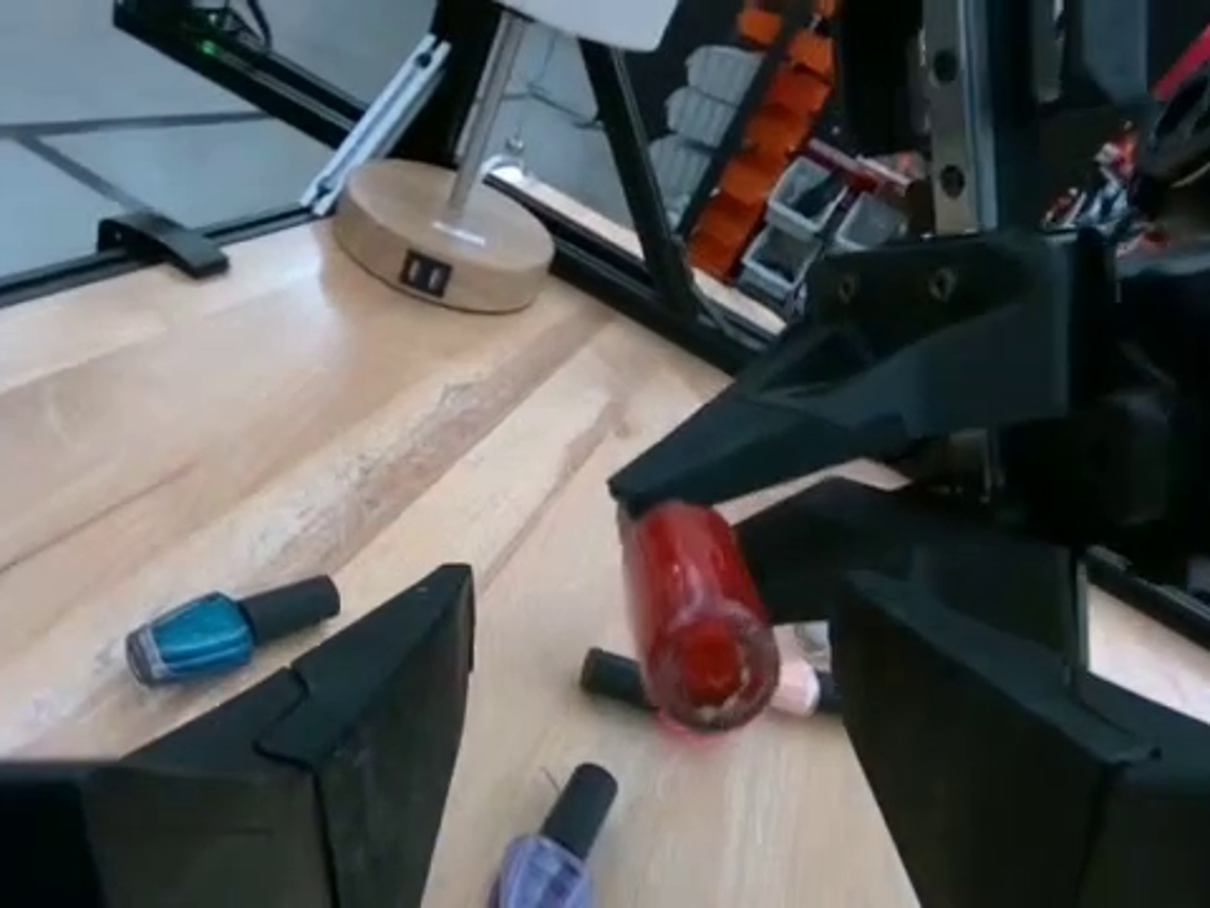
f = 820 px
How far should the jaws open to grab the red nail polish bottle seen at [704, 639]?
1.7 cm
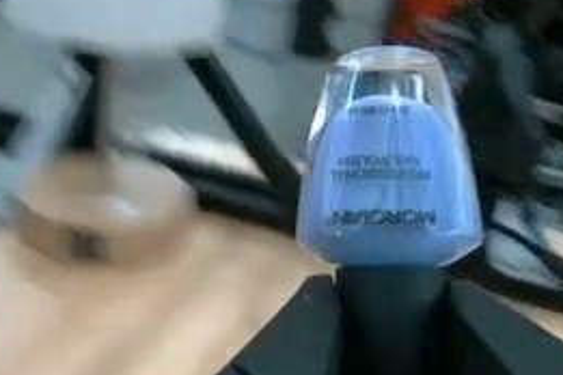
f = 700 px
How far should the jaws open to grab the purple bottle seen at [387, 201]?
2.3 cm
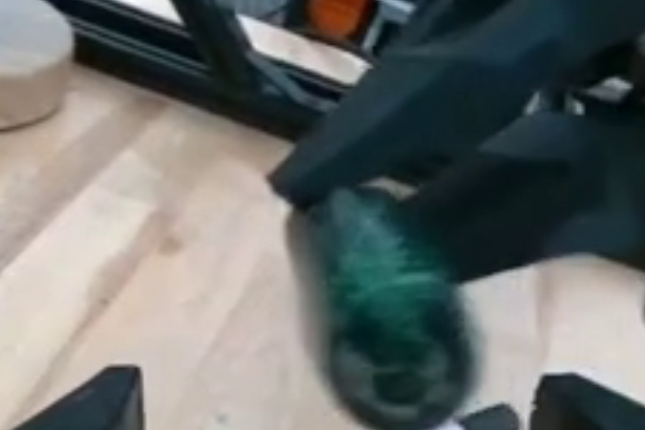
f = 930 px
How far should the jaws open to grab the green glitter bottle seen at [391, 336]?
1.9 cm
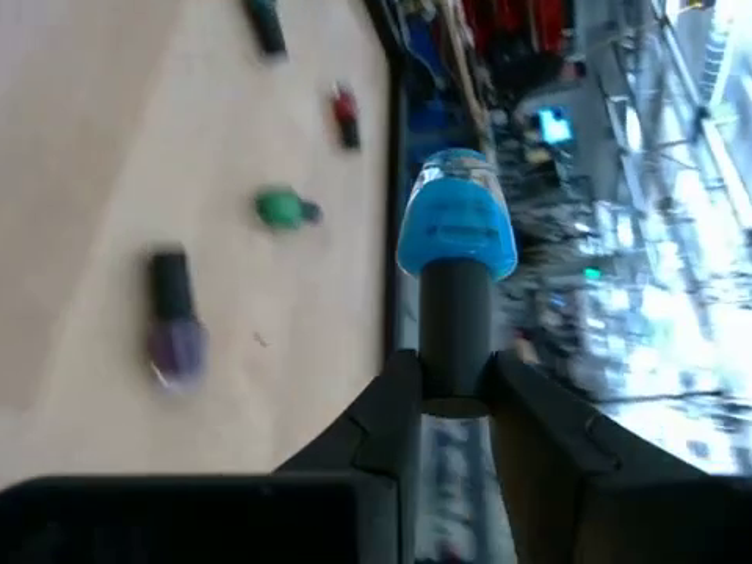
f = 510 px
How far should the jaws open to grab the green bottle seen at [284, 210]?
2.7 cm
